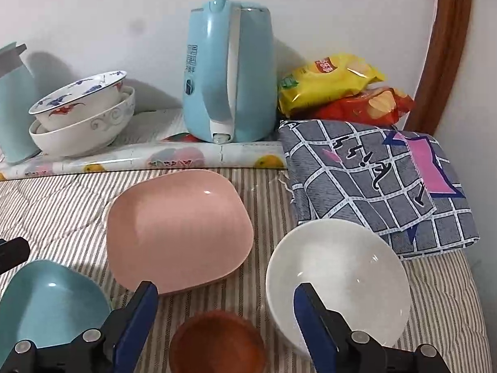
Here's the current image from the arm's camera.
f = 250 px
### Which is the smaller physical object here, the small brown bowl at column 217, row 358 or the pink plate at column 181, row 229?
The small brown bowl

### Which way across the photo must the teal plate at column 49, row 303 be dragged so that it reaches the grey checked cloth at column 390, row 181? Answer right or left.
Right

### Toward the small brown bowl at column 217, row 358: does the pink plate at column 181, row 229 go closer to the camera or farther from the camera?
Closer

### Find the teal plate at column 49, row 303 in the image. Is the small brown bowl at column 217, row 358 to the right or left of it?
Right

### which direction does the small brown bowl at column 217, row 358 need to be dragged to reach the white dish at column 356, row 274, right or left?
Right

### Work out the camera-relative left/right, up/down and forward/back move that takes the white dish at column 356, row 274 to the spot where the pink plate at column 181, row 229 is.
Left by 168 mm, up by 39 mm, forward by 72 mm

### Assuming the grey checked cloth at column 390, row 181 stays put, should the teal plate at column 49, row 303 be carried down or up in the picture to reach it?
Up

